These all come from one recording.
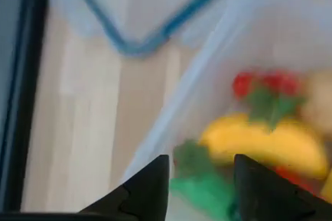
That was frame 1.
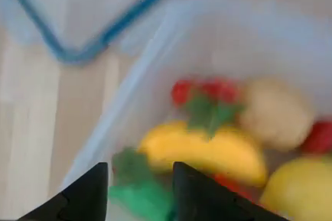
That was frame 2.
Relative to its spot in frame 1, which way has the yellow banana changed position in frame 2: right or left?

Left

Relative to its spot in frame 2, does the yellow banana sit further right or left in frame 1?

Right

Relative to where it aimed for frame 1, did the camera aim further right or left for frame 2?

Right

